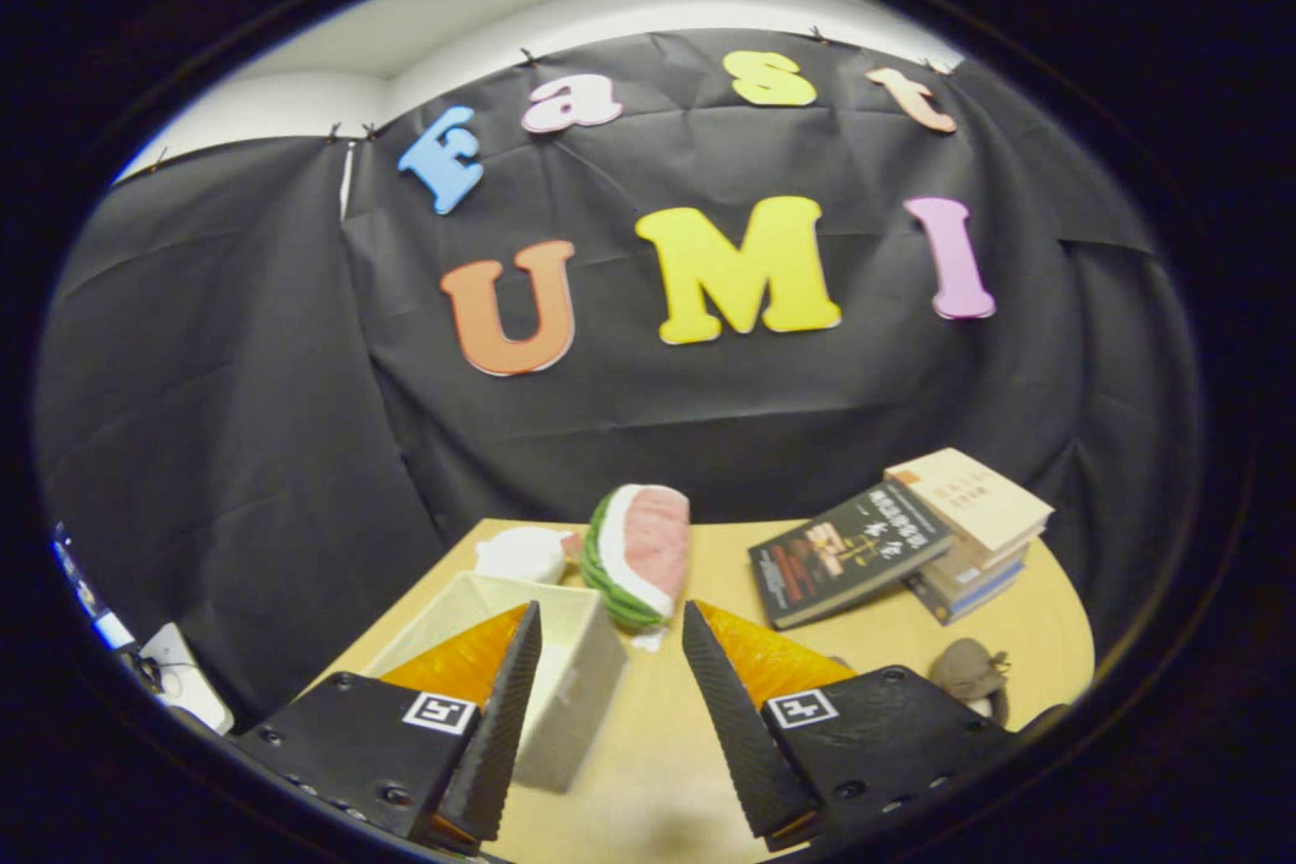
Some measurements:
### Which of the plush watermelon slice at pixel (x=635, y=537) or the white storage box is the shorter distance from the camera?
The white storage box is nearer the lens.

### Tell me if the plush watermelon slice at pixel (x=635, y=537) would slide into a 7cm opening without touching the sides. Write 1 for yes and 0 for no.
0

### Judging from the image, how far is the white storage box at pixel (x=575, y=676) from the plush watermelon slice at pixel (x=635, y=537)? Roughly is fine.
Somewhere around 26cm.

